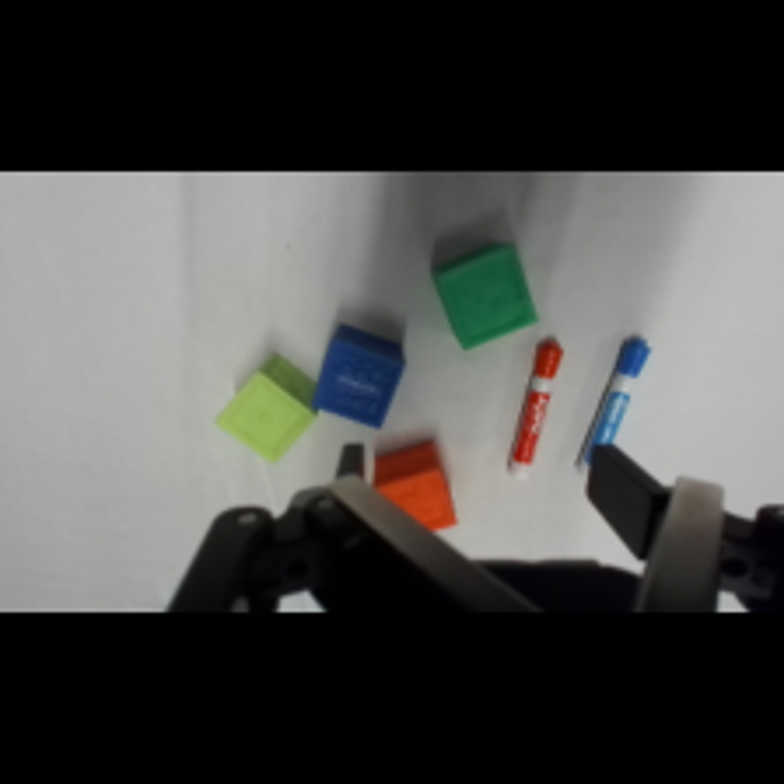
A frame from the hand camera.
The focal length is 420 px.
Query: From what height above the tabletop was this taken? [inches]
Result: 13.8 in
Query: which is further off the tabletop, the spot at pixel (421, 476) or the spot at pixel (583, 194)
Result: the spot at pixel (421, 476)
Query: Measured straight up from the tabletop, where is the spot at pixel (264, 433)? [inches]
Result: 2.0 in
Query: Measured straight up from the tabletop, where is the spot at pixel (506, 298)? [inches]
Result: 2.0 in
